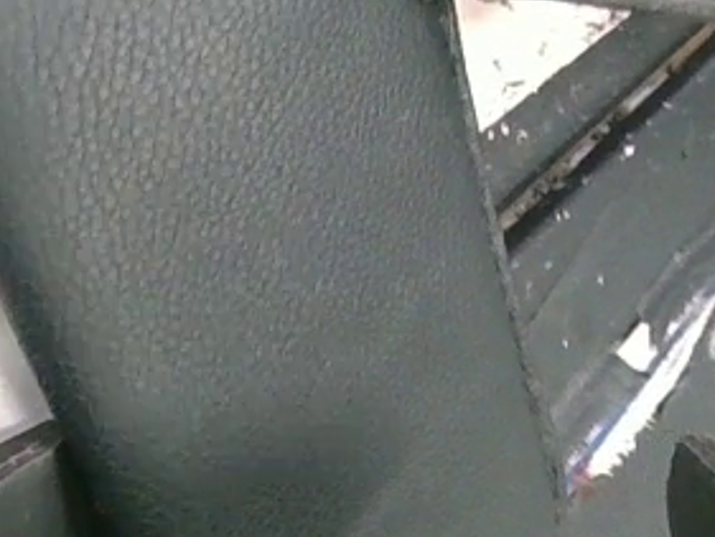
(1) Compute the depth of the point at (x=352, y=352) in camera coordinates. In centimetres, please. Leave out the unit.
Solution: 16.2
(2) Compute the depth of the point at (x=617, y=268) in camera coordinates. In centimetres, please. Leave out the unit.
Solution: 26.7
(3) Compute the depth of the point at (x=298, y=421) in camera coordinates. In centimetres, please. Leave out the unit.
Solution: 15.6
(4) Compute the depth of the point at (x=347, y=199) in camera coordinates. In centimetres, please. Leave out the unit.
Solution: 15.8
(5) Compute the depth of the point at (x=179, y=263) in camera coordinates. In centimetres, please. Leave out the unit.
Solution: 14.0
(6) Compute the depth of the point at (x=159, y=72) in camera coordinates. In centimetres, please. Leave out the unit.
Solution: 13.5
